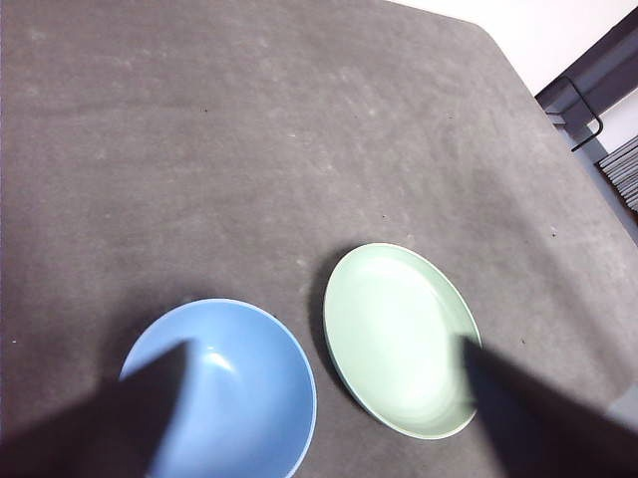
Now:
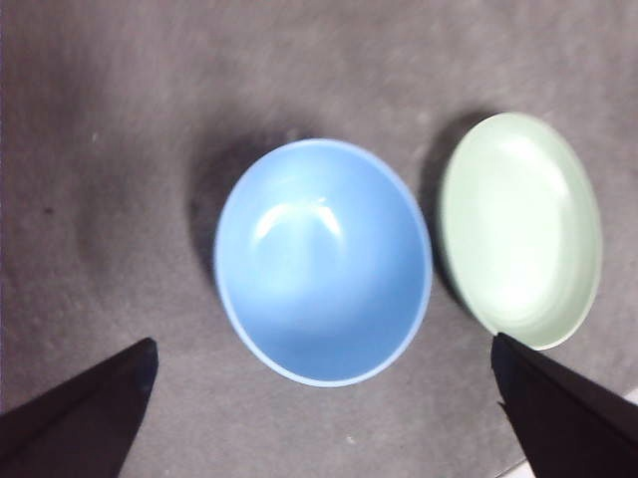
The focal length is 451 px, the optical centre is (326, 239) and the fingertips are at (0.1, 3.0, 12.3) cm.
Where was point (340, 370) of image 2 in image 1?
out of view
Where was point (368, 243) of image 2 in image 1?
[262, 377]
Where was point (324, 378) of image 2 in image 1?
out of view
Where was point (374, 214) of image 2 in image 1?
[262, 350]
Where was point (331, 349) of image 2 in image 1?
out of view
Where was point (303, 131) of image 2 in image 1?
[196, 295]
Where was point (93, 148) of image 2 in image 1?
[13, 352]
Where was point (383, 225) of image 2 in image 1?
[272, 358]
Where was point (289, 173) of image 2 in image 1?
[181, 333]
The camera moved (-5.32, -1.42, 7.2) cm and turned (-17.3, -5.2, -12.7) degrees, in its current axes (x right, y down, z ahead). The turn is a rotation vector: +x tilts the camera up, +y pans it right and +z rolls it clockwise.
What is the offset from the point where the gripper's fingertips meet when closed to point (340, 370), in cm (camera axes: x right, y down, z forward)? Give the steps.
Same point in image 1: out of view, so can't triangulate
Estimated depth ≈ 25.5 cm
Right of the camera = (x - centre x) × depth / focal length = (340 - 326) × 25.5 / 451 = 0.8 cm
Down from the camera = (y - centre y) × depth / focal length = (370 - 239) × 25.5 / 451 = 7.4 cm
Offset = (right, down, depth) - fingertips = (0.8, 7.4, 25.5) - (0.1, 3.0, 12.3) = (0.7, 4.4, 13.2) cm
Between the fingers? no
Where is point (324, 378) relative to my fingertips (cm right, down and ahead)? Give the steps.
Same point in image 1: out of view, so can't triangulate
Estimated depth ≈ 24.3 cm
Right of the camera = (x - centre x) × depth / focal length = (324 - 326) × 24.3 / 451 = -0.1 cm
Down from the camera = (y - centre y) × depth / focal length = (378 - 239) × 24.3 / 451 = 7.5 cm
Offset = (right, down, depth) - fingertips = (-0.1, 7.5, 24.3) - (0.1, 3.0, 12.3) = (-0.2, 4.5, 12.0) cm
Between the fingers? no
